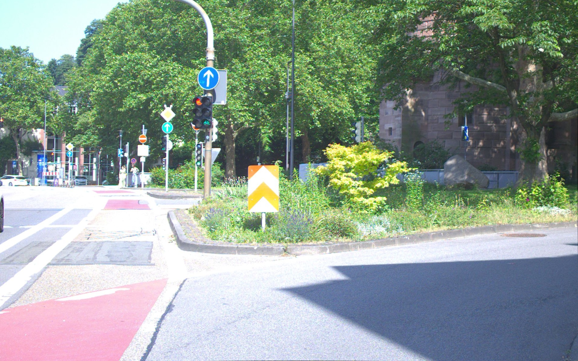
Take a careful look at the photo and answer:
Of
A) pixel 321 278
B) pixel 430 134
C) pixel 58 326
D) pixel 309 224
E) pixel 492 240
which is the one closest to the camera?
pixel 58 326

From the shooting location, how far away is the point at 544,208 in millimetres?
22612

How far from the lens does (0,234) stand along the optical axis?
20.8 m

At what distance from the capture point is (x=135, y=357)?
799 centimetres

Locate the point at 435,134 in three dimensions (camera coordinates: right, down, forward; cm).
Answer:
(886, -250, 6156)

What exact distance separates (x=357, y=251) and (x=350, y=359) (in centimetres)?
867

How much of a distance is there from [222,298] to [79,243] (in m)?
7.85

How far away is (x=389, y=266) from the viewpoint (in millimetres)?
14387

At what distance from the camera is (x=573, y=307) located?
1054cm

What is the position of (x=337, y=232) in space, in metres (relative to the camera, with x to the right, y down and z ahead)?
(0.84, 0.91, 17.11)

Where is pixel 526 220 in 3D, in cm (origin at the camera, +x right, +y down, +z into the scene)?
(474, 86, 2040)

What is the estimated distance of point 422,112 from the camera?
6124 centimetres

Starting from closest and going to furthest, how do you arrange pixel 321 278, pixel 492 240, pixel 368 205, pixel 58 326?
1. pixel 58 326
2. pixel 321 278
3. pixel 492 240
4. pixel 368 205

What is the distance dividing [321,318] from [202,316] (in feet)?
3.75

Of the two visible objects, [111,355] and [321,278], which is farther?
[321,278]

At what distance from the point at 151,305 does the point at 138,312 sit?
0.66 metres

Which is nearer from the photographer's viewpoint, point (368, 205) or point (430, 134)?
point (368, 205)

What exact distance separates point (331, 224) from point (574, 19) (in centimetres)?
721

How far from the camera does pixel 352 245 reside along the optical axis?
16.4 m

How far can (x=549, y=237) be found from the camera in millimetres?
18724

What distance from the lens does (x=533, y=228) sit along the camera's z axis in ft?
65.8

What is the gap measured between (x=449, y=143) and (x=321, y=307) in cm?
4630

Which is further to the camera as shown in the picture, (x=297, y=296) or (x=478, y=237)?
(x=478, y=237)
